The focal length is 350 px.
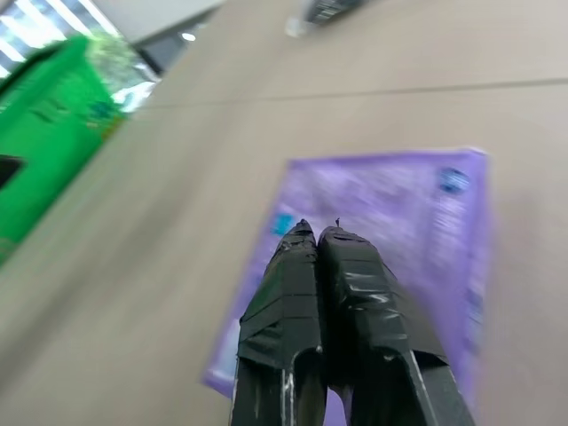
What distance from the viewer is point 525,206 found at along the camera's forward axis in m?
0.166

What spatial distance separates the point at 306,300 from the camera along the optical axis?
0.061 meters

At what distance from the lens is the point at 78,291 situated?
0.357 metres

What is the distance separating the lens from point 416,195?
0.150m

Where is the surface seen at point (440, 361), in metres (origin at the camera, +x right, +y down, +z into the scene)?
(0.025, 0.023, 0.055)

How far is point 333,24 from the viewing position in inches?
15.06

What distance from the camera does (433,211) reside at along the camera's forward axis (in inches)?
5.64

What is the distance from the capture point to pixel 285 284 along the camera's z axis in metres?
0.065

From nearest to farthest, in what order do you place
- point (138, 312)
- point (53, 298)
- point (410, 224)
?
point (410, 224) < point (138, 312) < point (53, 298)

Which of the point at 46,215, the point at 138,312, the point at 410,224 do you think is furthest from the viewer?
the point at 46,215

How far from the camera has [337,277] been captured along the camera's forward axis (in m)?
0.069

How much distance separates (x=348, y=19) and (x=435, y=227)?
313mm

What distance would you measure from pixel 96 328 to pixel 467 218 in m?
0.305

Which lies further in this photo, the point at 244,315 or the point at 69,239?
the point at 69,239

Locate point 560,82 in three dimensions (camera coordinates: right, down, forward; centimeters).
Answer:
(16.0, -7.4, 19.7)

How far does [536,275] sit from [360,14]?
0.317 m

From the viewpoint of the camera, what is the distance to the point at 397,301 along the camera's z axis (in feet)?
0.201

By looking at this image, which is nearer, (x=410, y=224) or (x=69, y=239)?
(x=410, y=224)

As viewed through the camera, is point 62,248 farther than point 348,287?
Yes

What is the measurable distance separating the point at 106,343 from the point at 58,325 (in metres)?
0.094

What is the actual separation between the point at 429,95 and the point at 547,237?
0.131 metres

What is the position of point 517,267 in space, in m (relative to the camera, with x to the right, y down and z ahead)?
(0.106, 0.024, 0.154)

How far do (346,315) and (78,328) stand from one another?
33.5cm
